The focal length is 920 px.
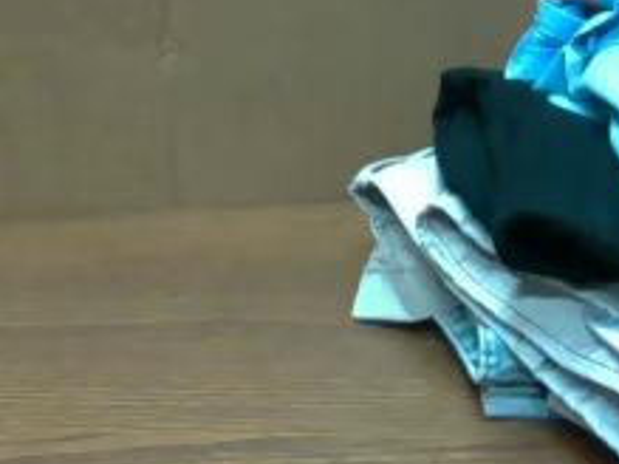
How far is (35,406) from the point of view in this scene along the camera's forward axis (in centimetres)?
43.6

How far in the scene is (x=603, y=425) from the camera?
0.360 meters

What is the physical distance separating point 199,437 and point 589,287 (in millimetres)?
175

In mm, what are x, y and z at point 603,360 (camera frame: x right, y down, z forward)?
(106, 48, 360)

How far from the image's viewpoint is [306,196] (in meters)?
0.637

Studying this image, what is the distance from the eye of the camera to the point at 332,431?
1.350 ft

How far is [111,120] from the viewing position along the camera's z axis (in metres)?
0.612

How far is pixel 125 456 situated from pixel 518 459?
165 millimetres

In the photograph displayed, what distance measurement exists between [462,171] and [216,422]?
0.158 meters

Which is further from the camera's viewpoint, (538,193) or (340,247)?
(340,247)

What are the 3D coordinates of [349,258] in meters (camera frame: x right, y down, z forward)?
(0.021, 0.016, 0.560)

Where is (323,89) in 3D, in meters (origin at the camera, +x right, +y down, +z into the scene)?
(0.007, -0.091, 0.600)

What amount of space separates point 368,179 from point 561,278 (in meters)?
0.120

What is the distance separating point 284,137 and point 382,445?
0.883 ft

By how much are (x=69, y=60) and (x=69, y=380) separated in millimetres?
237

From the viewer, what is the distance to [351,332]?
485mm

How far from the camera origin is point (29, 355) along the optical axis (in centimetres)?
47.7

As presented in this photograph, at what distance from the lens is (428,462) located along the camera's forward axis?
1.282 feet

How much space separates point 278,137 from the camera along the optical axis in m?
0.617
